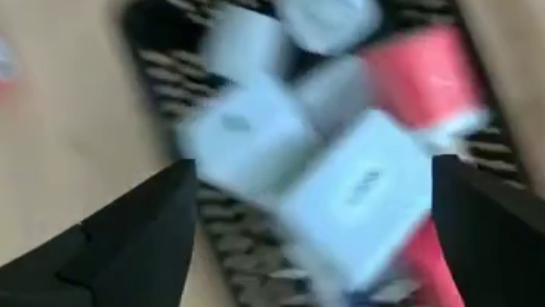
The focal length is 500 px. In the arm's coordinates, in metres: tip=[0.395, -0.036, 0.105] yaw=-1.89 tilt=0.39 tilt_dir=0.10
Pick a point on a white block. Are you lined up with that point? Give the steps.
White block: pixel (353, 209)
Where the gripper would land: (338, 161)
Gap right in the image ≈ 0.004 m
Gap up in the image ≈ -0.016 m
Image right, in the arm's axes = (cos(yaw), sin(yaw)) = (cos(-1.89), sin(-1.89)) = (-0.314, -0.949)
Image up, in the arm's axes = (-sin(yaw), cos(yaw)) = (0.949, -0.314)
Move = gap right × image right + gap up × image up = 0.004 × (-0.314, -0.949) + (-0.016) × (0.949, -0.314) = (-0.016, 0.001) m
New position = tip + move = (0.395, -0.036) + (-0.016, 0.001) = (0.379, -0.035) m
Distance to move = √((-0.016)² + 0.001²) = 0.016 m
Lined up (within 0.02 m)? 0.016 < 0.02, so yes
